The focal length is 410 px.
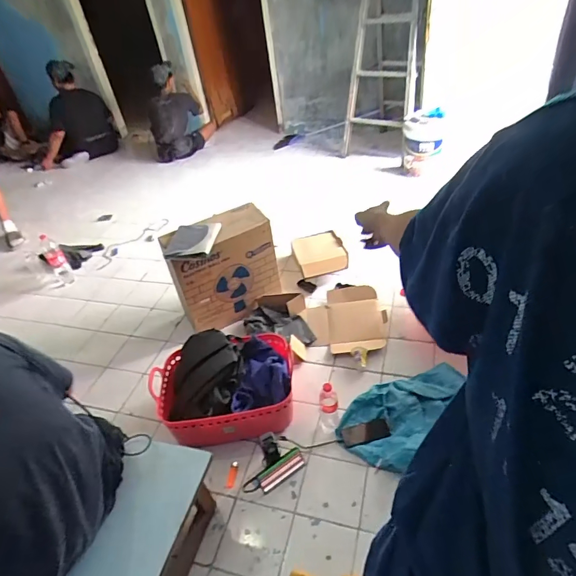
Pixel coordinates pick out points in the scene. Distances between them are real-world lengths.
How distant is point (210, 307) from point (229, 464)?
0.71 meters

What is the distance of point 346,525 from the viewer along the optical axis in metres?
1.25

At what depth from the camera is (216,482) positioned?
1.38m

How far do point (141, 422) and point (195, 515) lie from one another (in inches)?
17.79

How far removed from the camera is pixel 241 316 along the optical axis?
1986 millimetres

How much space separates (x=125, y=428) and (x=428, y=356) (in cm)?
125.7

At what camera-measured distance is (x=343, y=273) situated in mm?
2144

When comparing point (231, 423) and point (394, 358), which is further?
point (394, 358)

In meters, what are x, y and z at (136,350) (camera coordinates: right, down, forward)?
(-0.698, 0.289, 1.902)

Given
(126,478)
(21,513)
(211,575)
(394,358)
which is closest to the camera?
(21,513)

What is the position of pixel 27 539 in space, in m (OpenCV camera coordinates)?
(-0.493, 0.475, 0.779)

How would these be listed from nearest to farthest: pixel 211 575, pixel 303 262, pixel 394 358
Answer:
pixel 211 575 < pixel 394 358 < pixel 303 262

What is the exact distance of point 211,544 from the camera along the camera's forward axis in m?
1.25

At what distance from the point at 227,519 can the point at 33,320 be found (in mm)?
1506

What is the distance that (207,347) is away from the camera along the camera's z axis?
1570mm

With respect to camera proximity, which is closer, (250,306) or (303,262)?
(250,306)

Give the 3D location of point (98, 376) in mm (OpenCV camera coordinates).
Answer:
(-816, 384, 1779)

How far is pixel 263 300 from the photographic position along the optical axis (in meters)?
1.99

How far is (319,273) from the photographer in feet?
7.11

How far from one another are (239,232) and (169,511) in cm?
111.2

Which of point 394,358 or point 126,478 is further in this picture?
point 394,358

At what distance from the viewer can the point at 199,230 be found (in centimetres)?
169.6

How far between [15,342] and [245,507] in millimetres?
874
